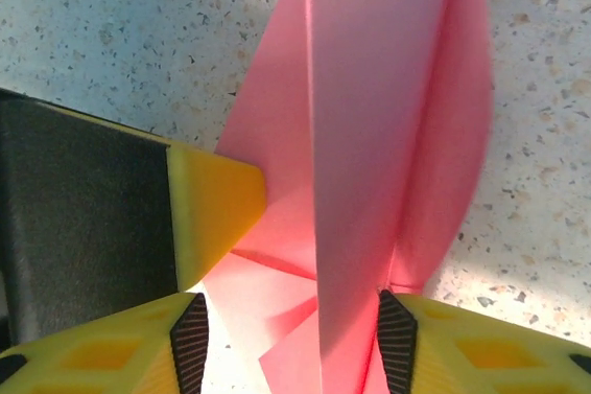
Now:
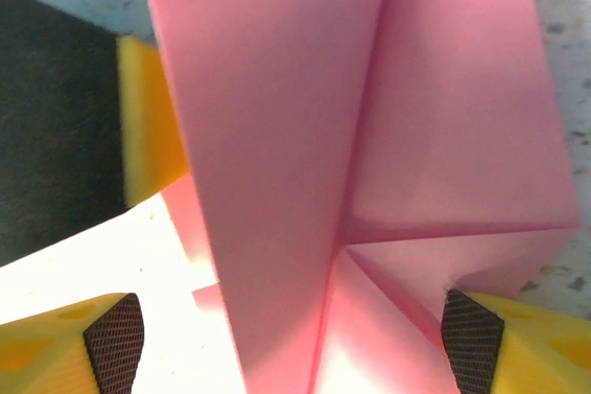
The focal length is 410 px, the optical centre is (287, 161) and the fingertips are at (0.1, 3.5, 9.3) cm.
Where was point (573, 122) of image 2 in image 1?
[503, 182]
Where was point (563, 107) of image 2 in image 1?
[495, 173]
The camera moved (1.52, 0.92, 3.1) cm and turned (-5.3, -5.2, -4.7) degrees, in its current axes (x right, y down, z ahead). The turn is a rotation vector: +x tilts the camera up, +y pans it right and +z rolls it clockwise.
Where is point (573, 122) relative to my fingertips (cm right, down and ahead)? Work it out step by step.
In image 1: (503, 182)
Lens distortion: small
With the camera's turn undone = (503, 182) rotated by (5.3, 5.2, 4.7) degrees = (551, 164)
Parallax in y = 164 - 122 = 42 px
Pixels from centre = 164 - 161 = 3 px
Depth = (focal length * move down - pixels from centre * move ahead) / parallax = (410 * 0.92 - 3 * 3.1) / 42 = (377.2 - 9.3) / 42 = 367.9 / 42 = 8.8 cm
Right of the camera = (x - centre x) * depth / focal length = (573 - 287) * 8.8 / 410 = 6.1 cm
Down from the camera = (y - centre y) * depth / focal length = (122 - 161) * 8.8 / 410 = -0.8 cm
From the fingertips = (right, down, depth) - fingertips = (6.1, -0.8, 8.8) - (0.1, 3.5, 9.3) = (6.0, -4.3, -0.5) cm
Would the fingertips close on that exact spot? no
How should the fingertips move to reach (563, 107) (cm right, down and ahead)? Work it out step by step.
In image 1: (495, 173)
Lens distortion: small
With the camera's turn undone = (495, 173) rotated by (5.3, 5.2, 4.7) degrees = (544, 154)
Parallax in y = 154 - 107 = 47 px
Pixels from centre = 154 - 161 = -7 px
Depth = (focal length * move down - pixels from centre * move ahead) / parallax = (410 * 0.92 - (-7) * 3.1) / 47 = (377.2 - (-21.7)) / 47 = 398.9 / 47 = 8.5 cm
Right of the camera = (x - centre x) * depth / focal length = (563 - 287) * 8.5 / 410 = 5.7 cm
Down from the camera = (y - centre y) * depth / focal length = (107 - 161) * 8.5 / 410 = -1.1 cm
From the fingertips = (right, down, depth) - fingertips = (5.7, -1.1, 8.5) - (0.1, 3.5, 9.3) = (5.6, -4.6, -0.8) cm
Would the fingertips close on that exact spot? no
